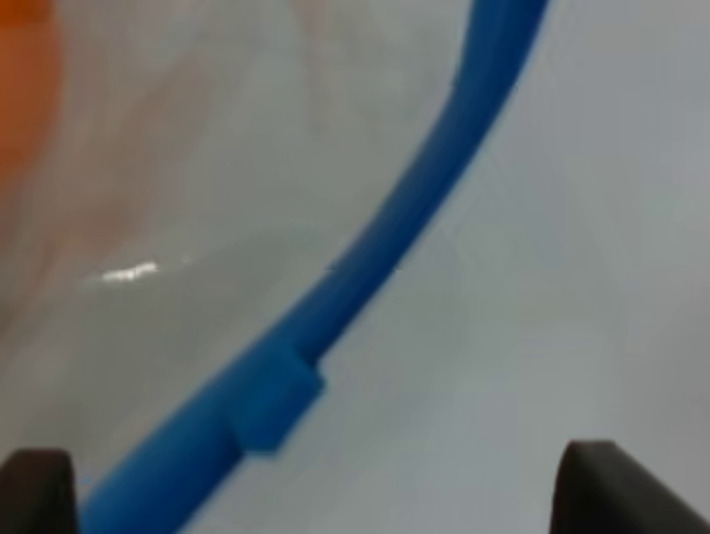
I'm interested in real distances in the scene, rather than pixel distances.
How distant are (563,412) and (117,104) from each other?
9.8 cm

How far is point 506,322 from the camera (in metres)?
0.184

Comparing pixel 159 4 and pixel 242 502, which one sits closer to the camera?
pixel 242 502

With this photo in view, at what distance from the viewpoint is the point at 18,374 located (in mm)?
198

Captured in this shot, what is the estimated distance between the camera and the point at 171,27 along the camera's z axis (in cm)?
21.8

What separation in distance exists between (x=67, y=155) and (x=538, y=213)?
0.085 metres

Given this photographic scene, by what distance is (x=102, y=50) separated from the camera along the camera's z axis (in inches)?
8.56

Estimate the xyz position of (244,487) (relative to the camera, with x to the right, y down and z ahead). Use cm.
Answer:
(-1.7, 3.4, 18.1)

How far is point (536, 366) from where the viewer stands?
18.1 centimetres

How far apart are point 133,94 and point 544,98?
0.245 feet

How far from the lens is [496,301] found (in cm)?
18.6

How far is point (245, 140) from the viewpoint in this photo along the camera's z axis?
8.20 inches

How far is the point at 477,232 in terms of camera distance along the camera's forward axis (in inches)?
7.52

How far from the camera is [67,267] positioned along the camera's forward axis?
20.4 centimetres

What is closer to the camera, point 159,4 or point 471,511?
point 471,511

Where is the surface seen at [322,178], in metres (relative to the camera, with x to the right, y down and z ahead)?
(-0.006, -0.015, 0.204)

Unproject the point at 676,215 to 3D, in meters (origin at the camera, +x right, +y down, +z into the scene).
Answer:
(0.050, -0.008, 0.187)

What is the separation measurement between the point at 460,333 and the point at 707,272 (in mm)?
38

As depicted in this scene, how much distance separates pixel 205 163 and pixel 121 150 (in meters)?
0.016

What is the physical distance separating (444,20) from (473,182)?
0.035 m
